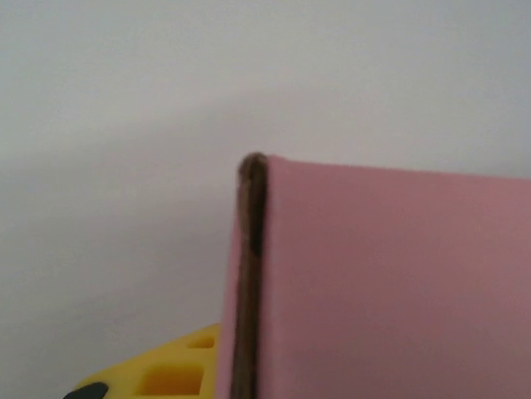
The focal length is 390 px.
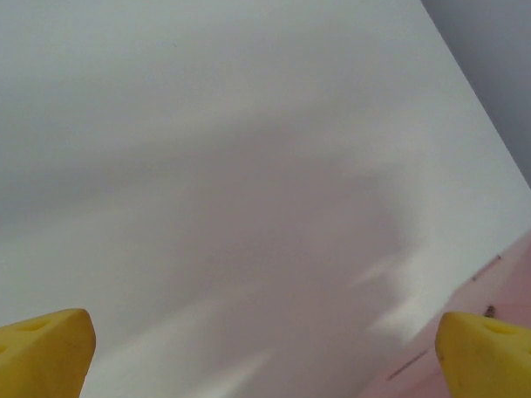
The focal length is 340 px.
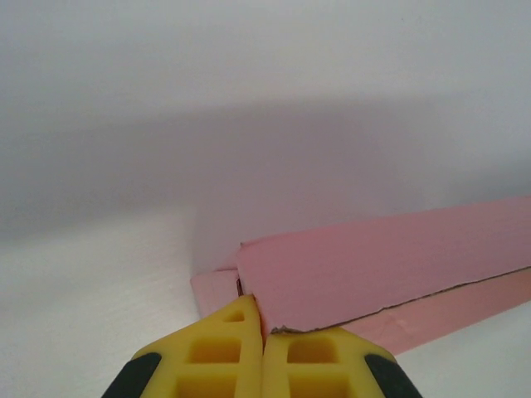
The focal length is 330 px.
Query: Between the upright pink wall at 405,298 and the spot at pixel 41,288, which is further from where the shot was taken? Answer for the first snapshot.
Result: The spot at pixel 41,288.
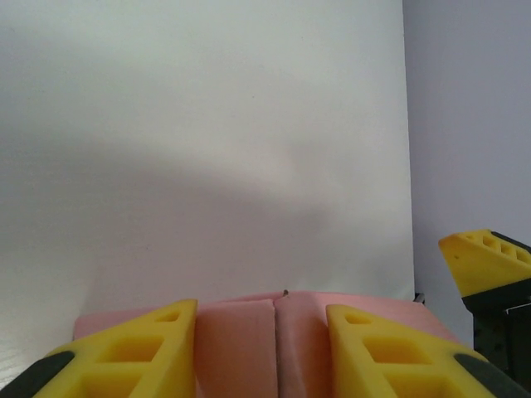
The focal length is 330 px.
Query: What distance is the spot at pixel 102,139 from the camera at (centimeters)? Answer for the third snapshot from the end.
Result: 27.5 cm.
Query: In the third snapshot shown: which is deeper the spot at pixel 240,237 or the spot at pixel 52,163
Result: The spot at pixel 240,237.
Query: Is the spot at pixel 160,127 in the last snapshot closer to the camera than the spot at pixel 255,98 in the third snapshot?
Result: Yep.
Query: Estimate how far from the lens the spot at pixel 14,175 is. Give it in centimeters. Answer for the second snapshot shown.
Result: 23.6 cm.
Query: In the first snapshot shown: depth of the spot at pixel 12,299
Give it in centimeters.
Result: 13.3 cm.
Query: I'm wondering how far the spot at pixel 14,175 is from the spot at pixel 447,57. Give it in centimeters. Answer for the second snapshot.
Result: 70.5 cm.
